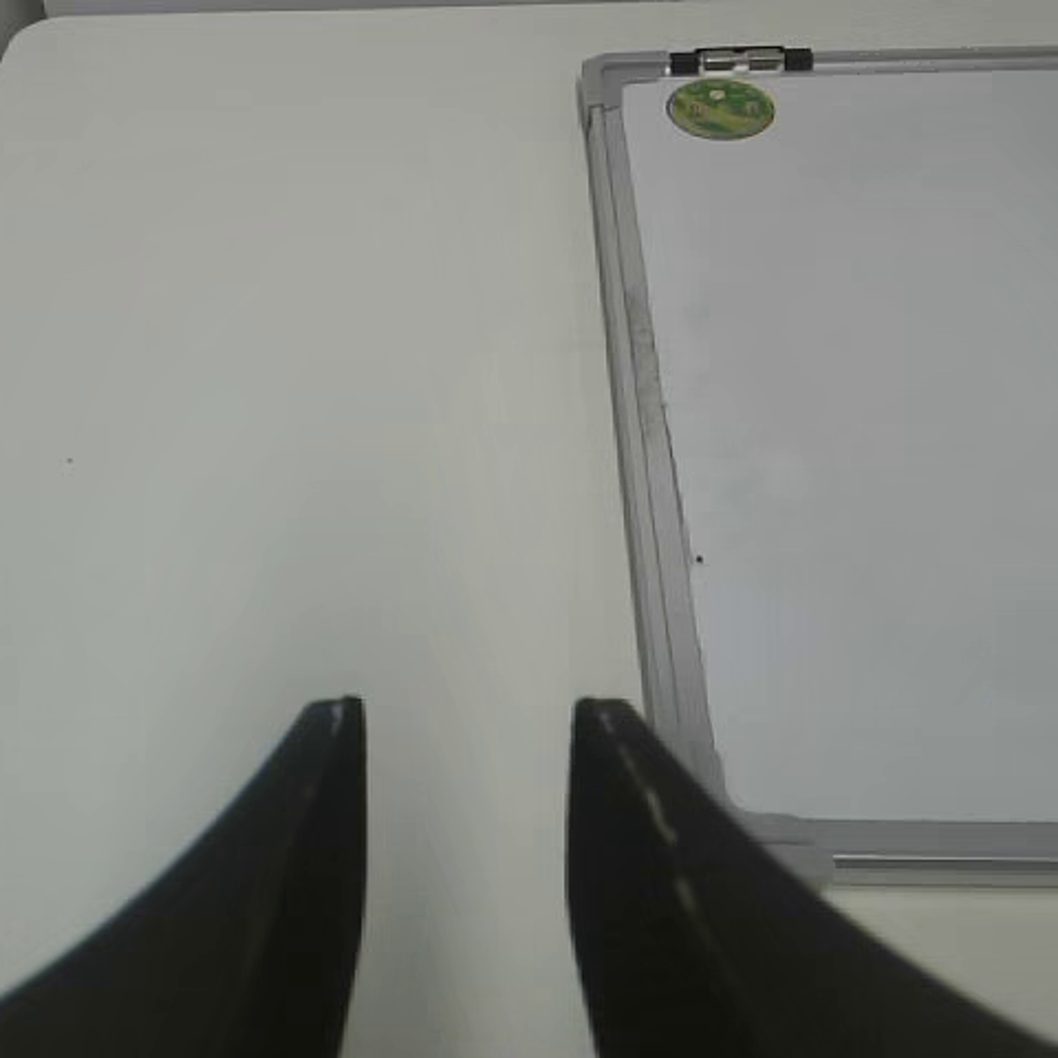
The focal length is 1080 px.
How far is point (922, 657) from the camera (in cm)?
37.6
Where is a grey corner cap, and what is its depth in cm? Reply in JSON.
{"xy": [607, 76], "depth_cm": 61.6}
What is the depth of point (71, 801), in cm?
36.2
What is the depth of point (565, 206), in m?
0.550
